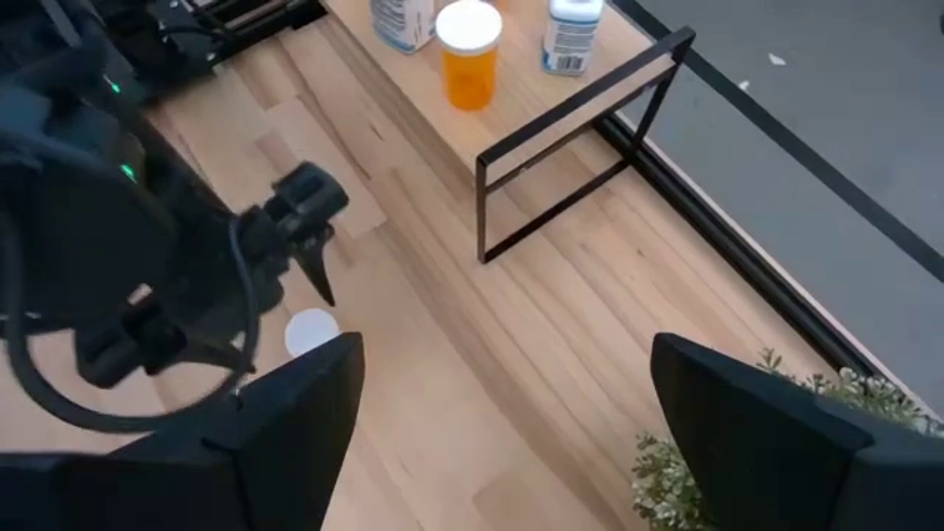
Q: If you stood facing the lens, would the white bottle @ (581, 34) be on your right compared to the white cap @ (313, 329)?
A: no
Q: If we cropped this photo down to only its right half, would the white cap @ (313, 329) still be in it?
A: no
